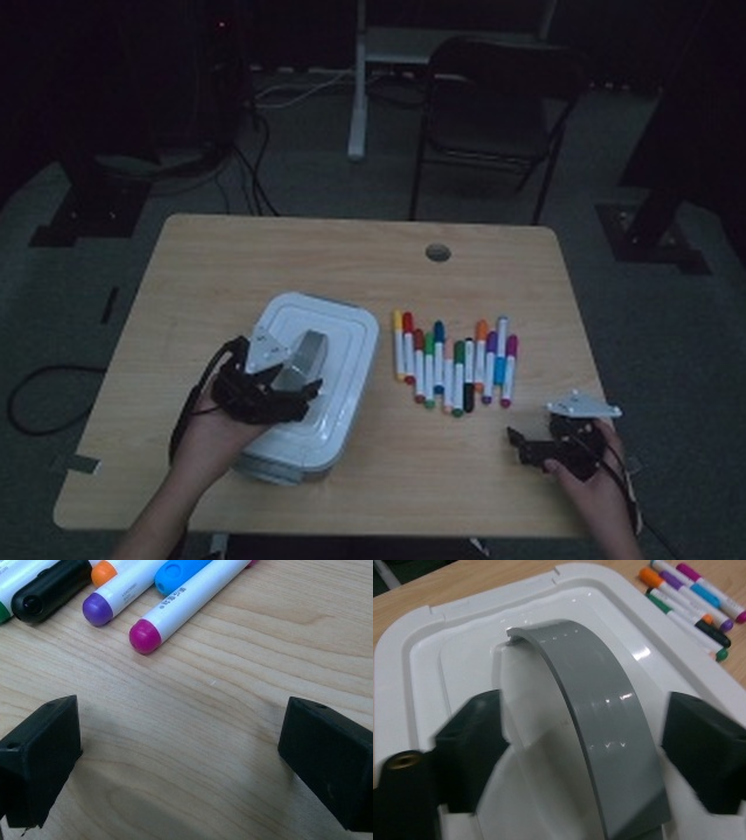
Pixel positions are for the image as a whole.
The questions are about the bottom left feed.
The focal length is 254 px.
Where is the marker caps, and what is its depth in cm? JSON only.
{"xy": [144, 635], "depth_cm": 11.4}
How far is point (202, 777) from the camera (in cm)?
9.7
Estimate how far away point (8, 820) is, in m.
0.063
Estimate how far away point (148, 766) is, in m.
0.099
